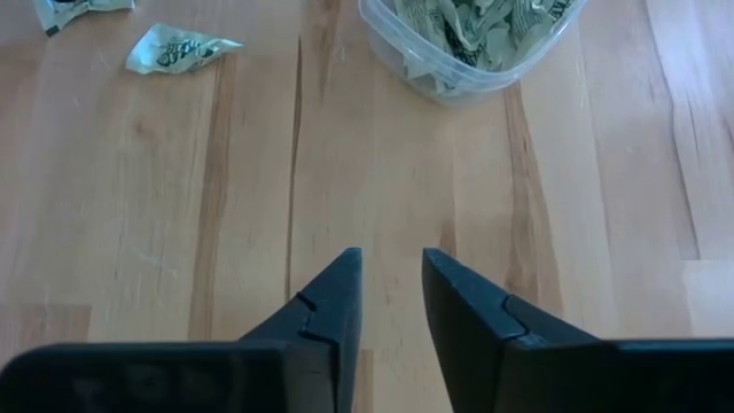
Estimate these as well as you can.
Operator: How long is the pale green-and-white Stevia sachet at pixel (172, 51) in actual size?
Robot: 2.1 inches
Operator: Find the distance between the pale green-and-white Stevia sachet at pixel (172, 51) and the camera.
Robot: 7.6 inches
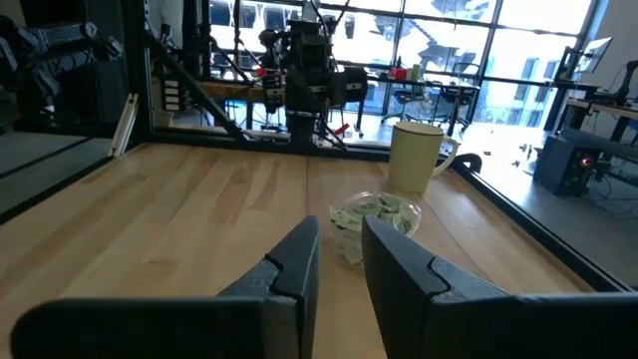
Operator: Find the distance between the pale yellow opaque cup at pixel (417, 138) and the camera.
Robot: 22.3 inches
